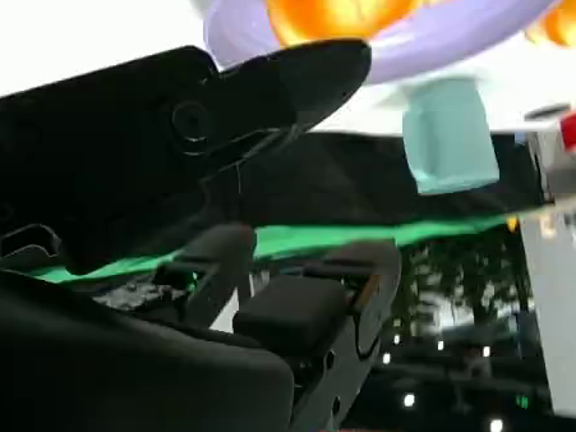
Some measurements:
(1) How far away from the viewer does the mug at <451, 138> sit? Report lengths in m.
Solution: 0.45 m
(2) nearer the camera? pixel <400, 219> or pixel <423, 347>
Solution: Pixel <400, 219>
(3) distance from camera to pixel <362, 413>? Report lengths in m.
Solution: 5.42 m
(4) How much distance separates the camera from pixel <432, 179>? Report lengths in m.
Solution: 0.46 m
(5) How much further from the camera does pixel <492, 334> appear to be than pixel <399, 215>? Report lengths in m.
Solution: 3.53 m
